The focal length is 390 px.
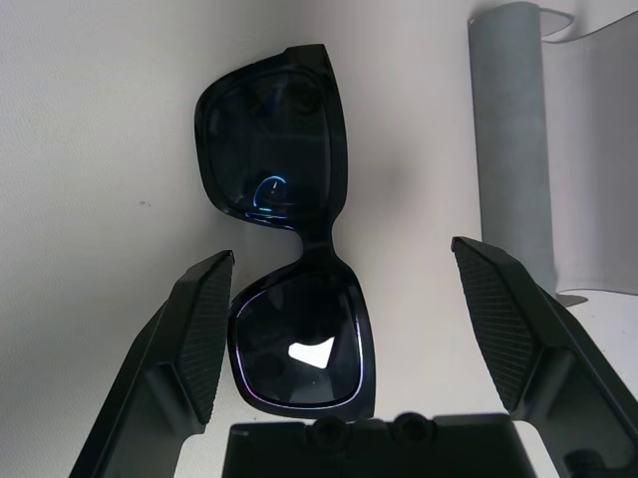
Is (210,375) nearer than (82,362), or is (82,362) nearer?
(210,375)

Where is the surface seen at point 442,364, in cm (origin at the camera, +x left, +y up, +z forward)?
(-6.6, -6.5, 20.0)

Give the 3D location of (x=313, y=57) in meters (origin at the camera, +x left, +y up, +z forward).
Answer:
(0.000, 0.067, 0.145)

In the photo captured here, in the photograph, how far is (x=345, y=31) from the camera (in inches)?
6.92

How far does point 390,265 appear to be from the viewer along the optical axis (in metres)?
0.186

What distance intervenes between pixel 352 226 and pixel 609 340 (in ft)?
0.712

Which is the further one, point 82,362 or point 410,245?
point 410,245

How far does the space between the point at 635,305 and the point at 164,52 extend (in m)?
0.336

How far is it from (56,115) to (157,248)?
5.5cm

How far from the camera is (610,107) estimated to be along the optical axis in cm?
22.4

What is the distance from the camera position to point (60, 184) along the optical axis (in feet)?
0.422

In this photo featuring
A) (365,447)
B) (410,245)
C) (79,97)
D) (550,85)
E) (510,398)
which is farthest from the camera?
(550,85)

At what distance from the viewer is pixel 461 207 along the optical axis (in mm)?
206

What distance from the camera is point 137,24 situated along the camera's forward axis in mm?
139

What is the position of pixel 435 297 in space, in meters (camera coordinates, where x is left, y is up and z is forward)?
(-0.061, -0.030, 0.198)

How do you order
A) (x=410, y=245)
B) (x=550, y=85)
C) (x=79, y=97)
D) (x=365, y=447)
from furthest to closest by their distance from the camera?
(x=550, y=85) → (x=410, y=245) → (x=79, y=97) → (x=365, y=447)

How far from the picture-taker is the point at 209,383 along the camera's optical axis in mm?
98

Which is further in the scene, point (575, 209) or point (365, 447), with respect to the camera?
point (575, 209)

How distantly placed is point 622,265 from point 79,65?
282mm

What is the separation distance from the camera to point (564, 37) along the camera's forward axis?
0.242 meters

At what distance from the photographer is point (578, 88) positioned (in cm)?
23.9

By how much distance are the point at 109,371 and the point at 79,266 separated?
3.8cm

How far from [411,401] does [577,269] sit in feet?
0.465
